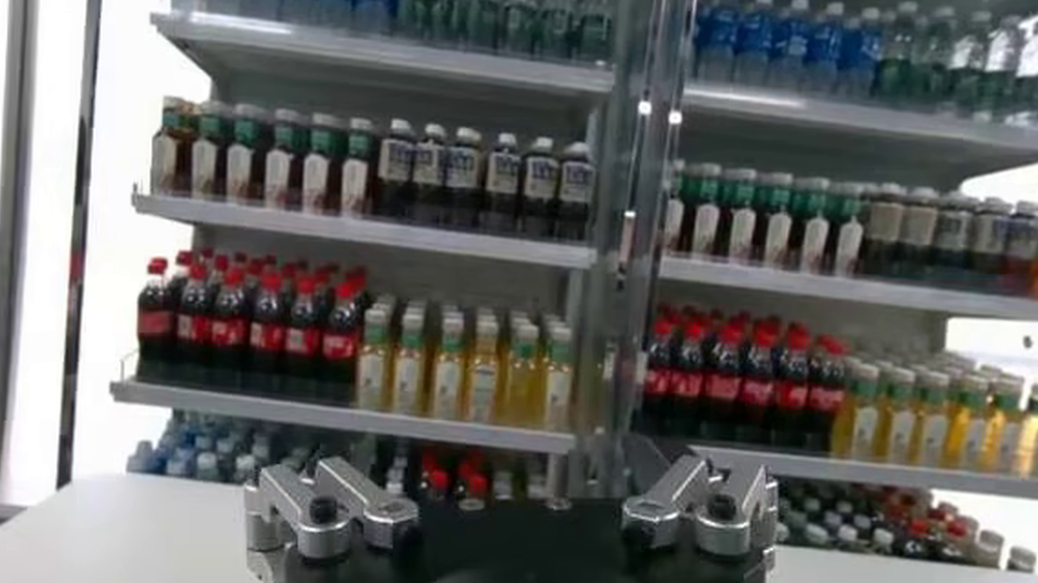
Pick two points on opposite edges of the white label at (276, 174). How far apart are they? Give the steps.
Physical span ≈ 10.8 cm
Endpoints: (274, 207), (279, 150)
Span in the image = √((279 - 274)² + (207 - 150)²) = 57 px
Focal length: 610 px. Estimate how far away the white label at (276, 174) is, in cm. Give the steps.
Depth = focal length · physical span / span in the image = 610 · 10.8 / 57 = 115.6 cm
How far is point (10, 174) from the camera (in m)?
1.737
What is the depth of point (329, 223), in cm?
114.5
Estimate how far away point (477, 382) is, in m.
1.170
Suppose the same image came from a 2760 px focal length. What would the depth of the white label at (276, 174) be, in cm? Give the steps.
Depth = focal length · physical span / span in the image = 2760 · 10.8 / 57 = 522.9 cm
